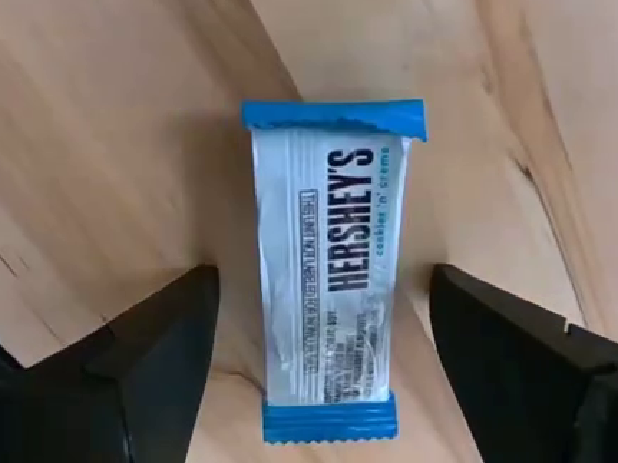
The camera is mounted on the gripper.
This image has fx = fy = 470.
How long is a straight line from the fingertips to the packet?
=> The separation between the fingertips and the packet measures 43 mm.
